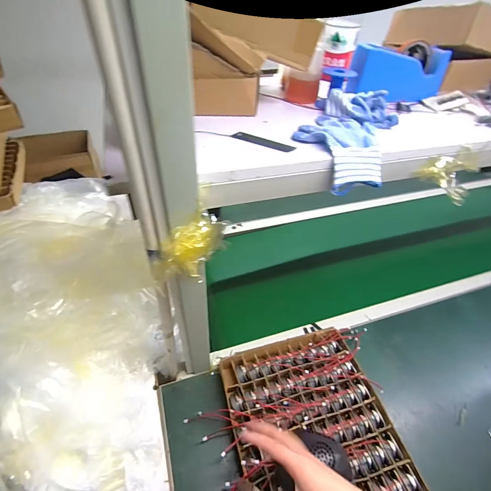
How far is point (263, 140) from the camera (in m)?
0.447
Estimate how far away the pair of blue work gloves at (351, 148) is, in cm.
48.7
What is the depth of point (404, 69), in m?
0.572
